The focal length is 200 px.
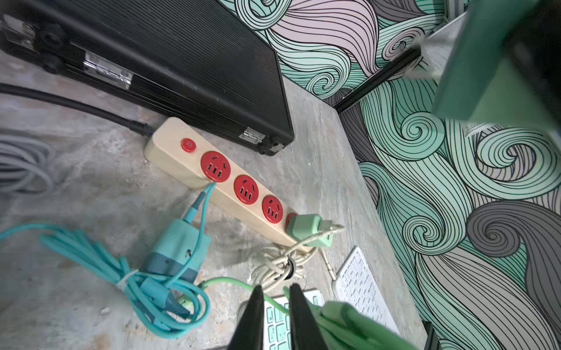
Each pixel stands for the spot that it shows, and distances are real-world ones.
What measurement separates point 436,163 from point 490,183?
0.410 feet

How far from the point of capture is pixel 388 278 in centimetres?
49.7

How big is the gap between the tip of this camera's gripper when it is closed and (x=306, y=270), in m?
0.229

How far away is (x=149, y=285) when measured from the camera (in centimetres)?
14.1

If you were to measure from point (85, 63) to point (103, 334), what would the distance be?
0.657 ft

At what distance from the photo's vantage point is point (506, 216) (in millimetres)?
499

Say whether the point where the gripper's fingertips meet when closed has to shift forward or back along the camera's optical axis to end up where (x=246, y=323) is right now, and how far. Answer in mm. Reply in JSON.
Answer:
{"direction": "back", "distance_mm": 26}

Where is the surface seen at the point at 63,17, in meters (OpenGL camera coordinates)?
(-0.154, 0.109, -0.142)

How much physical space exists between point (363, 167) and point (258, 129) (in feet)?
1.899

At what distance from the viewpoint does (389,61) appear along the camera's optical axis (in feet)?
2.183

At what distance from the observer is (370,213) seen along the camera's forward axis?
1.925 feet

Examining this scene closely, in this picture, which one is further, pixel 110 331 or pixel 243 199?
pixel 243 199

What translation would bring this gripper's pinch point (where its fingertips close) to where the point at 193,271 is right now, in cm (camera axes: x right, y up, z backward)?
(-7.1, -2.5, -7.3)

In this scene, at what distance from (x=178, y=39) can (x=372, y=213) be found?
60.5 cm

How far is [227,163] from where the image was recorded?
238 mm

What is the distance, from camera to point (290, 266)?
0.735 feet

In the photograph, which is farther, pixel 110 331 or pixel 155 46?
pixel 155 46

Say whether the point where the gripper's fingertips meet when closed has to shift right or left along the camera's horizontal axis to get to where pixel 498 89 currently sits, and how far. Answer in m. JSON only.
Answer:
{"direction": "right", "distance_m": 0.078}

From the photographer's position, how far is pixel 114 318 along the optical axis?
0.477ft

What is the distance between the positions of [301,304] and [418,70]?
80.1 centimetres

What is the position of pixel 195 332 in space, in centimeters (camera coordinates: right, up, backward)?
(-7.3, -13.0, -17.6)

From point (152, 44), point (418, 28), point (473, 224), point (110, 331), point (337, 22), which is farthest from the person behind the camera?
point (418, 28)

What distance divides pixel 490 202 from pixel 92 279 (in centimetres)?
79.6

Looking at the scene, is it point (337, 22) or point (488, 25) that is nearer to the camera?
point (488, 25)

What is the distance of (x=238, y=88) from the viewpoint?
0.256 meters

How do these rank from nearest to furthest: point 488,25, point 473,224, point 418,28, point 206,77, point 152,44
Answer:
point 488,25 → point 152,44 → point 206,77 → point 473,224 → point 418,28

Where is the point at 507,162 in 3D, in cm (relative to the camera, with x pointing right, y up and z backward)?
(59.0, 4.0, -50.1)
